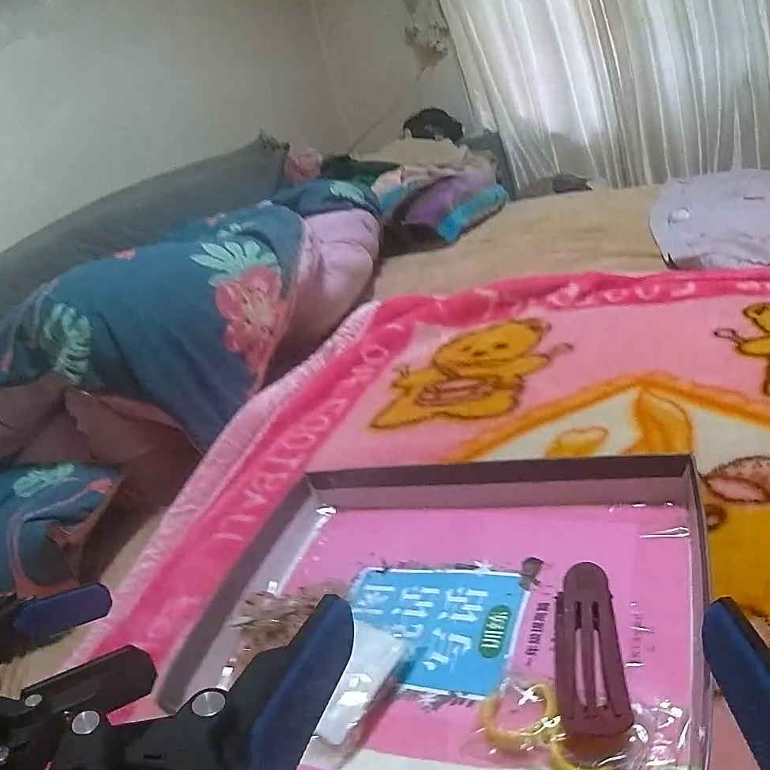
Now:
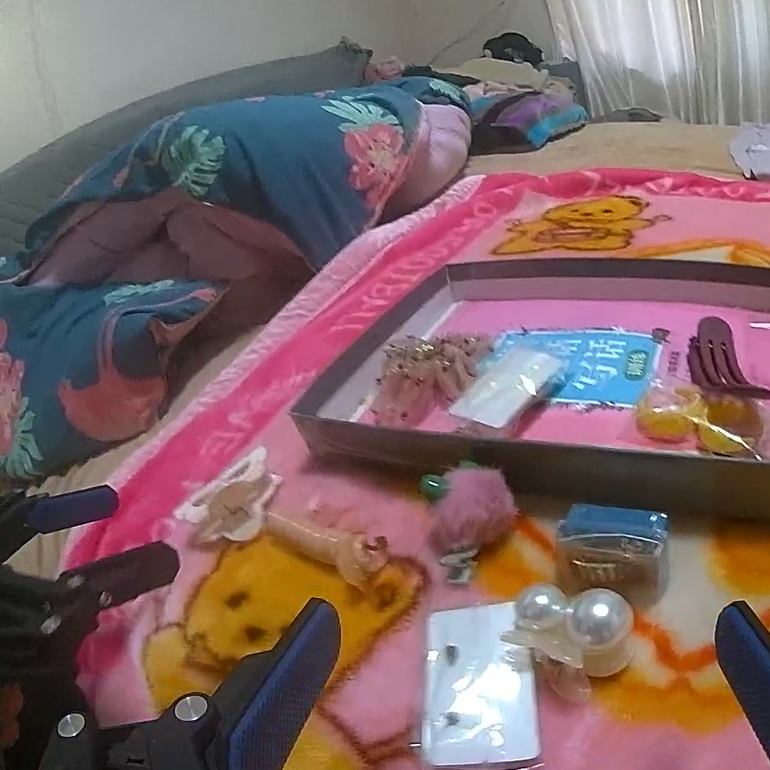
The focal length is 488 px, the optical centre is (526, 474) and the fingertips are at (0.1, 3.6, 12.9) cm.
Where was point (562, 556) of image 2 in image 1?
out of view
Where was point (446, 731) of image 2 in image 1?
out of view
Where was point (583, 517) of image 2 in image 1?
out of view
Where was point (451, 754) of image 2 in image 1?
out of view
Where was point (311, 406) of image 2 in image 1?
[185, 670]
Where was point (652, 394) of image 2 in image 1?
[503, 696]
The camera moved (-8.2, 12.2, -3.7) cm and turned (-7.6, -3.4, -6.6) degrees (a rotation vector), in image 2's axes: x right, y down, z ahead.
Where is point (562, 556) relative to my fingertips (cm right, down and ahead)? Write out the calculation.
In image 1: out of view, so can't triangulate
Depth by eye: about 19.7 cm
Right of the camera = (x - centre x) * depth / focal length = (562 - 526) * 19.7 / 488 = 1.5 cm
Down from the camera = (y - centre y) * depth / focal length = (556 - 474) * 19.7 / 488 = 3.3 cm
From the fingertips = (right, down, depth) - fingertips = (1.5, 3.3, 19.7) - (0.1, 3.6, 12.9) = (1.4, -0.3, 6.8) cm
Would closing now pinch that exact spot? no
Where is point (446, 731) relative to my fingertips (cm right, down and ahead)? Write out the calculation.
In image 1: out of view, so can't triangulate
Depth by eye: about 15.4 cm
Right of the camera: about -2.8 cm
Down from the camera: about 9.1 cm
From the fingertips = (right, down, depth) - fingertips = (-2.8, 9.1, 15.4) - (0.1, 3.6, 12.9) = (-2.9, 5.5, 2.5) cm
Would closing now pinch that exact spot? no
